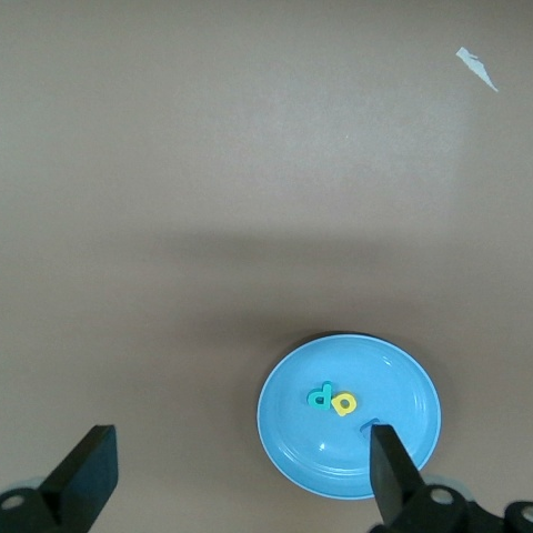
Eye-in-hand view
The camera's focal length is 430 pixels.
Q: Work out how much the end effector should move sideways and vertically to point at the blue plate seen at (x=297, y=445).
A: Right: 38 mm, down: 167 mm
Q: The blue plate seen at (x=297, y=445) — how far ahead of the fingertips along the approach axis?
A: About 317 mm
